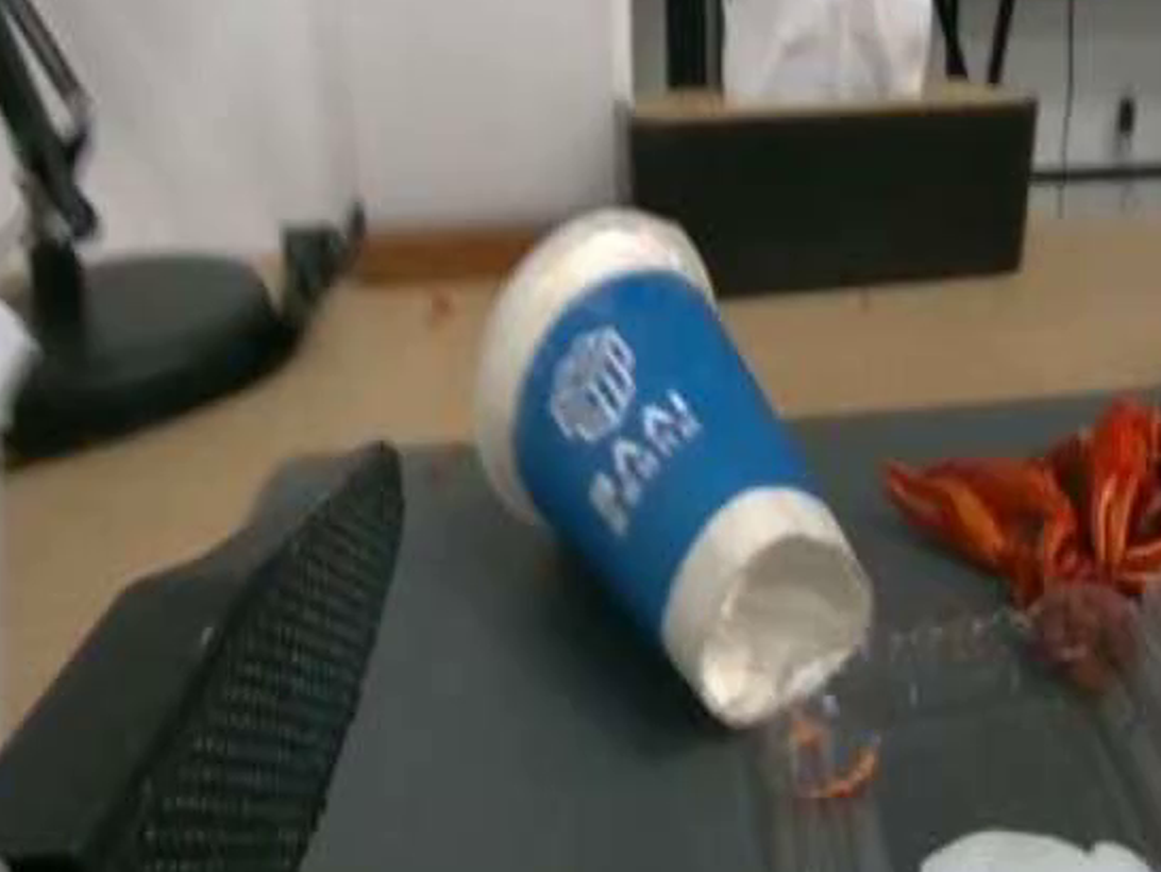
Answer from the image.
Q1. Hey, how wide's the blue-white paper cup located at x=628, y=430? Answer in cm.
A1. 7.1 centimetres

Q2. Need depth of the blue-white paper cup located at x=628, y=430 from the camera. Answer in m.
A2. 0.292 metres

